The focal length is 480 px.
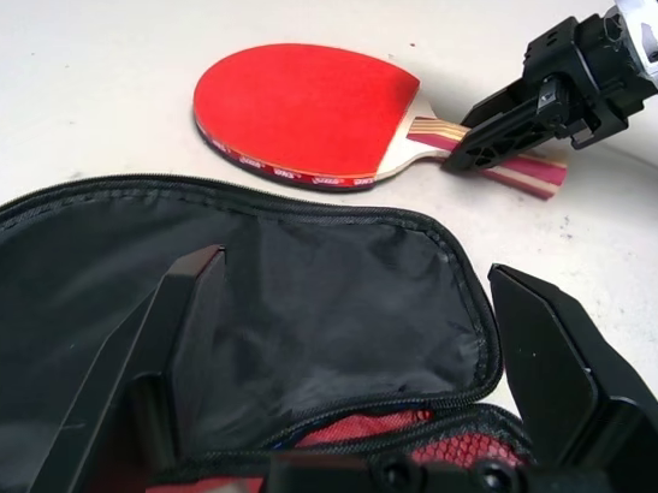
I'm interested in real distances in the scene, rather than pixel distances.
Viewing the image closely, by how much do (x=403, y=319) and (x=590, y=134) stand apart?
0.16 metres

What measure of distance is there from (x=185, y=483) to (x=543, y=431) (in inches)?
5.81

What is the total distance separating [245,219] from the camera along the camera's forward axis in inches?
10.71

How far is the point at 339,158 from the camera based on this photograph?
31.7 cm

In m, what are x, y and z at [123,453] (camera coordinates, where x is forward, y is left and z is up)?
(0.073, 0.032, -0.033)

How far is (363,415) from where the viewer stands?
212 millimetres

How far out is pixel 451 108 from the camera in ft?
1.27

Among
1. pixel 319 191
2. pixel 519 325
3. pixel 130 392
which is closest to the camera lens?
pixel 130 392

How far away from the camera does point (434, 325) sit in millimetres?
245

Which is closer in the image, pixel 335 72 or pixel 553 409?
pixel 553 409

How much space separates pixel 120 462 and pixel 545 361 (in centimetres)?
8.2

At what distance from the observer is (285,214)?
27.6cm

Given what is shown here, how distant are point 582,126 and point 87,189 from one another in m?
0.29

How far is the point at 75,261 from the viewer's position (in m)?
0.24

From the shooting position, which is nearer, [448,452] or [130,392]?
[130,392]

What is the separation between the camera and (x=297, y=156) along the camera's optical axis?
313mm

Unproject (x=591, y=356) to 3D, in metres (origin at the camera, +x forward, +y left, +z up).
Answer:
(0.087, -0.047, -0.020)

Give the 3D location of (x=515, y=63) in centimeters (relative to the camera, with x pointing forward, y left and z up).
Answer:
(44.6, -17.4, 17.1)

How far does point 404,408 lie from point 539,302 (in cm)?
12.9

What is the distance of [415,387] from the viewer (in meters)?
0.22

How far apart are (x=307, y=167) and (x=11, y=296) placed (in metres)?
0.18

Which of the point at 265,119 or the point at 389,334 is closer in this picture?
the point at 389,334

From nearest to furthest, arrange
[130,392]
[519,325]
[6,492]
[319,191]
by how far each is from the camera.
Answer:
1. [130,392]
2. [519,325]
3. [6,492]
4. [319,191]
